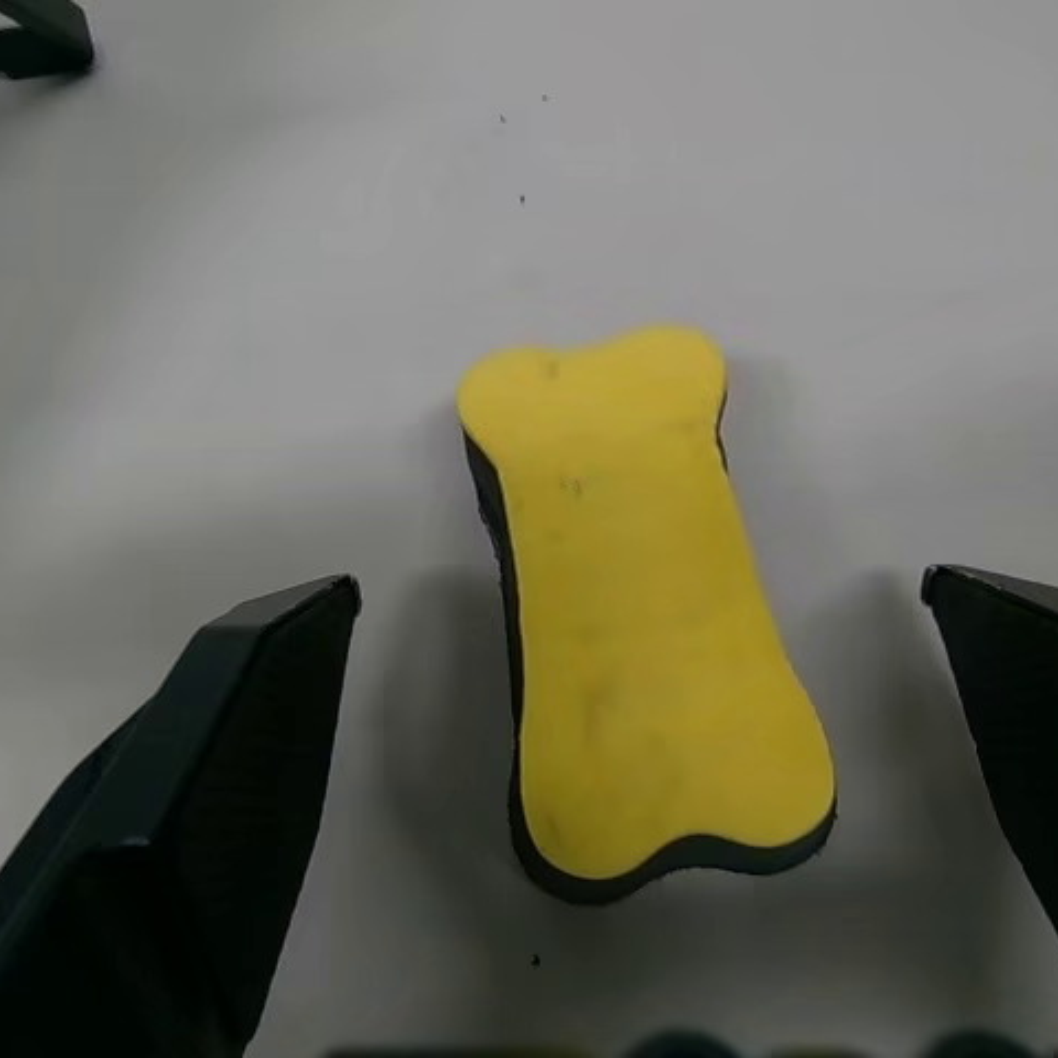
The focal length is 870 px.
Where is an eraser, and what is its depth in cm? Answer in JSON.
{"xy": [640, 609], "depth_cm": 9.7}
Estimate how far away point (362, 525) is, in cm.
12.4
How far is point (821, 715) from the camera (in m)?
0.104
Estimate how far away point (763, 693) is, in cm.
9.1
